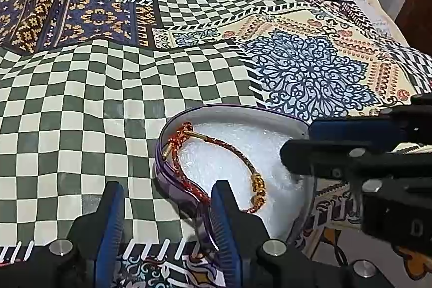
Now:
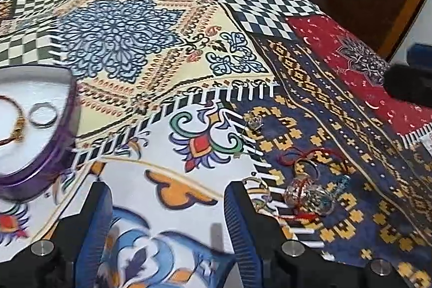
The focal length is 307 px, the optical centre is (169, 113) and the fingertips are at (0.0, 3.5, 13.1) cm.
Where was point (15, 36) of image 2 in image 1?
[191, 56]
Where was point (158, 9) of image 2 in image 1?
[341, 56]
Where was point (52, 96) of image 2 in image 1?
[275, 148]
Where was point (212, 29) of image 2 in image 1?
[401, 92]
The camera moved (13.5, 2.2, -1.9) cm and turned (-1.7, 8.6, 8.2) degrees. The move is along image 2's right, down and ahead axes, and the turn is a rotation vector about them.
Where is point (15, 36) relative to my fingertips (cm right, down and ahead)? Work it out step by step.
In image 1: (191, 56)
Lens distortion: too large to triangulate
Depth ~ 28.9 cm
Right of the camera ~ -16.3 cm
Down from the camera ~ -8.1 cm
From the fingertips = (right, down, depth) - fingertips = (-16.3, -8.1, 28.9) - (0.0, 3.5, 13.1) = (-16.3, -11.6, 15.8) cm
Would closing now pinch that exact spot? no
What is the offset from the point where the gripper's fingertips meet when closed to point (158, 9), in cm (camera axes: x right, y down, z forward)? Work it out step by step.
In image 1: (341, 56)
Lens distortion: too large to triangulate
Depth ~ 31.7 cm
Right of the camera ~ -1.1 cm
Down from the camera ~ -11.2 cm
From the fingertips = (right, down, depth) - fingertips = (-1.1, -11.2, 31.7) - (0.0, 3.5, 13.1) = (-1.1, -14.7, 18.6) cm
Would closing now pinch that exact spot? no
